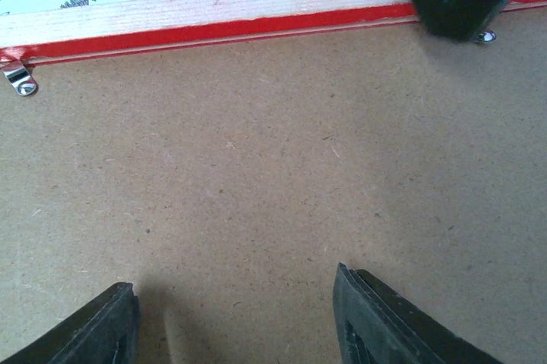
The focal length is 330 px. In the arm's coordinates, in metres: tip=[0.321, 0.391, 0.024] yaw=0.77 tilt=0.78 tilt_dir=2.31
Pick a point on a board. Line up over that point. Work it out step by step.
Board: at (131, 20)
Where the gripper would land: (233, 300)
Error right in the picture: about -0.038 m
Error up in the picture: about 0.104 m
Picture right, in the arm's axes = (cos(yaw), sin(yaw)) = (cos(0.77), sin(0.77)) = (0.718, 0.696)
Picture up, in the arm's axes = (-sin(yaw), cos(yaw)) = (-0.696, 0.718)
Move = error right * picture right + error up * picture up = -0.038 * (0.718, 0.696) + 0.104 * (-0.696, 0.718) = (-0.100, 0.048) m
Target = tip + move = (0.321, 0.391) + (-0.100, 0.048) = (0.221, 0.439) m
Distance to move = sqrt((-0.100)^2 + 0.048^2) = 0.111 m
Lined up before moving (within 0.02 m)? 0.111 >= 0.02, so no
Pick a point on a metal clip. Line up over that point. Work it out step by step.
Metal clip: at (20, 77)
Where the gripper would land: (233, 300)
Error right in the picture: about -0.081 m
Error up in the picture: about 0.081 m
Picture right, in the arm's axes = (cos(yaw), sin(yaw)) = (cos(0.77), sin(0.77)) = (0.718, 0.696)
Picture up, in the arm's axes = (-sin(yaw), cos(yaw)) = (-0.696, 0.718)
Move = error right * picture right + error up * picture up = -0.081 * (0.718, 0.696) + 0.081 * (-0.696, 0.718) = (-0.115, 0.002) m
Target = tip + move = (0.321, 0.391) + (-0.115, 0.002) = (0.206, 0.393) m
Distance to move = sqrt((-0.115)^2 + 0.002^2) = 0.115 m
Lined up before moving (within 0.02 m)? 0.115 >= 0.02, so no
